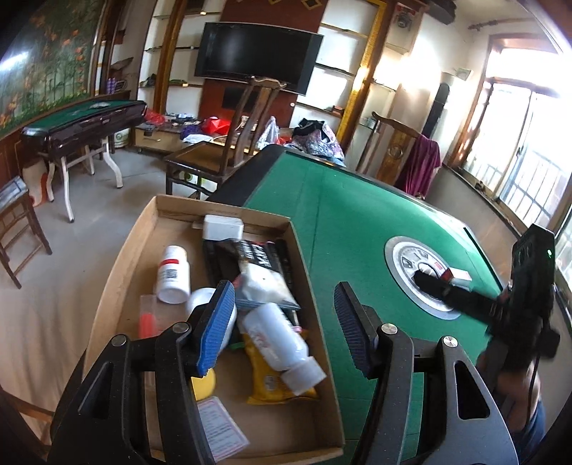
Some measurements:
From the camera, how far is the white pill bottle seen at (172,274)? Measure in centimetres. Answer in JSON.
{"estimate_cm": 18.8}
At which pixel can you see a cardboard box, and how far away, in centimetres? Answer in JSON.
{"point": [303, 282], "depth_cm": 24.9}
Which of pixel (242,410) and pixel (137,205) is the camera farther from? Answer in JSON.
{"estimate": "pixel (137,205)"}
How much distance separates the camera from the green table seen at (350,222)? Measure in centimetres. Answer in JSON.
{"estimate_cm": 45.2}
Let me know the depth of the small red-and-white box seen at (456,274). Measure in centimetres. Answer in JSON.
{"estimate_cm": 35.6}
